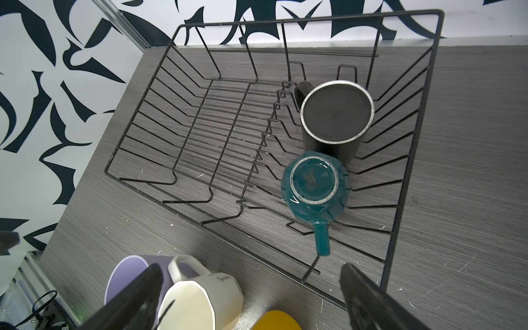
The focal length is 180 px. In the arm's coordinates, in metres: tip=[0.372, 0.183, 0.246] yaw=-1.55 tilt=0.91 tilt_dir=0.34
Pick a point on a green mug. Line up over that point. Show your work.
Green mug: at (312, 182)
Spot straight below the gripper: (309, 255)
Offset right in the image ≈ 0.026 m
Offset up in the image ≈ 0.067 m
Image right, in the arm's axes = (cos(yaw), sin(yaw)) = (cos(-1.55), sin(-1.55)) = (0.021, -1.000)
Image up, in the arm's axes = (-sin(yaw), cos(yaw)) = (1.000, 0.021)
Move = offset right * image right + offset up * image up = 0.026 * (0.021, -1.000) + 0.067 * (1.000, 0.021) = (0.068, -0.025) m
New position = tip + move = (0.372, 0.183) + (0.068, -0.025) = (0.440, 0.158) m
Length of the move = sqrt(0.068^2 + (-0.025)^2) = 0.072 m
Lined up before moving (within 0.02 m)? 0.072 >= 0.02, so no
